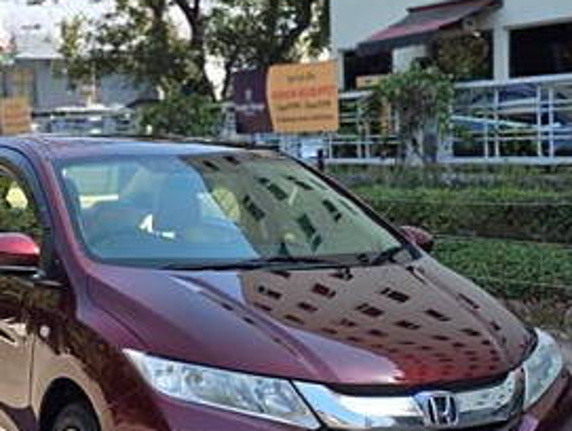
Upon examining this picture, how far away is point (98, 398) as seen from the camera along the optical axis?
444 cm

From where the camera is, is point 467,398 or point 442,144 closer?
point 467,398

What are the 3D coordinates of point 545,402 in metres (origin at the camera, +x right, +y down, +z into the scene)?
(0.88, 0.64, 4.58)

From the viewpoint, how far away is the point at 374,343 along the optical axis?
438cm

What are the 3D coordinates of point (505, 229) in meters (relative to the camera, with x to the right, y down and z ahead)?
(1.69, 0.11, 10.42)

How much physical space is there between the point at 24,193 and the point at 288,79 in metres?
6.23

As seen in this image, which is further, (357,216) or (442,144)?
(442,144)

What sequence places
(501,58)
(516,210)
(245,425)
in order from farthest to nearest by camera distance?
1. (501,58)
2. (516,210)
3. (245,425)

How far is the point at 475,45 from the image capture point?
24.5 metres

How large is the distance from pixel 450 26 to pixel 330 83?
13129 mm

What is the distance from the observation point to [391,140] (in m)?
16.2

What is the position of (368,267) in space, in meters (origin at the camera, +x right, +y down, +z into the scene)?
(0.32, 0.20, 5.23)

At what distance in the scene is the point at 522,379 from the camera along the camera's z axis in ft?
14.9

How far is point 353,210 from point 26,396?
1.70 m

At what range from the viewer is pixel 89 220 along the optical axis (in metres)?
5.26

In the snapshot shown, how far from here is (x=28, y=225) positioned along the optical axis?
5461mm

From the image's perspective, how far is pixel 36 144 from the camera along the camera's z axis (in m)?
5.90

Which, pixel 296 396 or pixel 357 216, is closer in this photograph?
pixel 296 396

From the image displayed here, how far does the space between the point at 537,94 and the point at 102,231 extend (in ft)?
43.6

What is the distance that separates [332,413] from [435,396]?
1.15 ft

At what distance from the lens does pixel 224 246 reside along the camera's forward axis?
5.20m

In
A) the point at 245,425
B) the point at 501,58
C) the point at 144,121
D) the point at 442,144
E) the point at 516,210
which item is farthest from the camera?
the point at 501,58

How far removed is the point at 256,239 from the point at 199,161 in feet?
2.10
